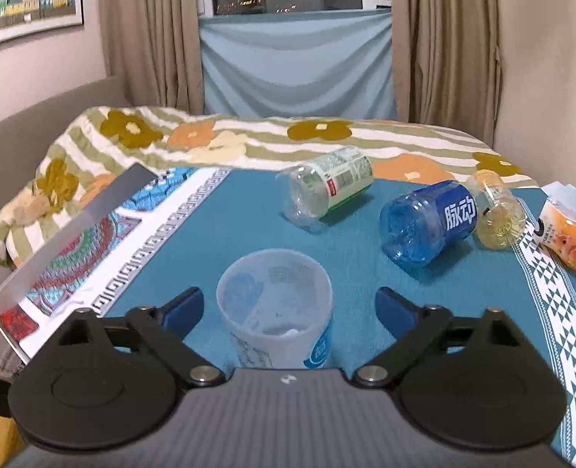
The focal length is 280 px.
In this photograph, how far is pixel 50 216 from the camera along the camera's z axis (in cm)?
74.6

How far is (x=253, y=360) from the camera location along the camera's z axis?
0.13 meters

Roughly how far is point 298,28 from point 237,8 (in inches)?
15.37

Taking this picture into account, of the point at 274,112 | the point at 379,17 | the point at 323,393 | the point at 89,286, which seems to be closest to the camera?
the point at 323,393

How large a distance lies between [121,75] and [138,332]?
1.91 meters

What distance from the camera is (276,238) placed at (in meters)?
0.30

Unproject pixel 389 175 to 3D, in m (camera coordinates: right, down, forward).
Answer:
(0.298, -0.169, 0.791)

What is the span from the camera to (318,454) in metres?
0.04

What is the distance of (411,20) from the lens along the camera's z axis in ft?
3.29

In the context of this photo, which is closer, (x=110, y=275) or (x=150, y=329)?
(x=150, y=329)

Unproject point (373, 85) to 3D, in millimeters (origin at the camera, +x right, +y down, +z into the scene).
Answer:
(470, -811, 1367)

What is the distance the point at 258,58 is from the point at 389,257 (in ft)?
5.02

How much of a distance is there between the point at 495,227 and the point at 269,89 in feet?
5.01

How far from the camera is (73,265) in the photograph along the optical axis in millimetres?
270

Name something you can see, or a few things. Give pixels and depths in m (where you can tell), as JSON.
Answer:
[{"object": "orange packet", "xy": [568, 236]}, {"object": "yellowish bottle", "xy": [498, 215], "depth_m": 0.229}, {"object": "translucent white cup", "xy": [278, 313]}, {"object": "blue tablecloth", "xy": [226, 236], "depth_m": 0.304}, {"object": "blue bottle", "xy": [430, 225], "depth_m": 0.206}, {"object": "clear bottle", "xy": [329, 187]}]

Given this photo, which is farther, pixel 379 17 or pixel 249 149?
pixel 379 17

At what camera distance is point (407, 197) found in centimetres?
22.4

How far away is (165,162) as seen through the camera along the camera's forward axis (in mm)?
1011
